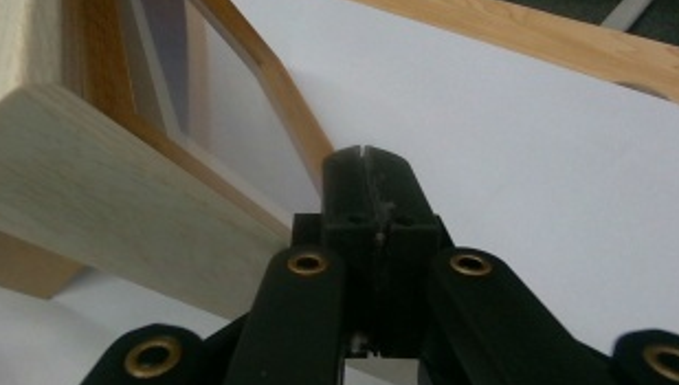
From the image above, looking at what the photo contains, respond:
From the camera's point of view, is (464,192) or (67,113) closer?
(67,113)

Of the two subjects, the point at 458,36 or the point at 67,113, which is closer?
the point at 67,113

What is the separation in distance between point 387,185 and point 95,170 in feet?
0.168

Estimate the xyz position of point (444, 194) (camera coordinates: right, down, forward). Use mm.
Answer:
(59, 1, 274)

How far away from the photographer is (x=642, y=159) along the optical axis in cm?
28.2

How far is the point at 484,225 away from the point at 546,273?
1.48 inches

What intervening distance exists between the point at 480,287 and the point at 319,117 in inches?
10.38

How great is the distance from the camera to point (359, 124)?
12.42 inches

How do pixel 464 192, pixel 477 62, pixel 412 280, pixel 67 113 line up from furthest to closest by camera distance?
pixel 477 62 → pixel 464 192 → pixel 412 280 → pixel 67 113

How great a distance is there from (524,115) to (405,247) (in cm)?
26.2

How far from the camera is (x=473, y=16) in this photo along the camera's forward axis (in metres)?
0.423

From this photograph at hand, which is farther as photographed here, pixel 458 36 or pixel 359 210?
pixel 458 36

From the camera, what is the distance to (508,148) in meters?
0.293

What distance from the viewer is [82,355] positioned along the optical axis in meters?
0.226

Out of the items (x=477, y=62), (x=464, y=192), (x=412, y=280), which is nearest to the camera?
(x=412, y=280)

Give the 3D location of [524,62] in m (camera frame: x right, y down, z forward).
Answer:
(0.133, -0.094, 0.346)

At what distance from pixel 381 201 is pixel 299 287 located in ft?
0.089

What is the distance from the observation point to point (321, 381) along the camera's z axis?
0.052 m

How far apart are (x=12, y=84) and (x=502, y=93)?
313 mm

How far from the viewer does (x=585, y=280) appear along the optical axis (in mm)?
236

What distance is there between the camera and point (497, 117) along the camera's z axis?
311mm

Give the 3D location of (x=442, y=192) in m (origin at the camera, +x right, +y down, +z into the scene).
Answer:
(0.058, 0.000, 0.275)

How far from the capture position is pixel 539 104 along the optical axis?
31.7cm
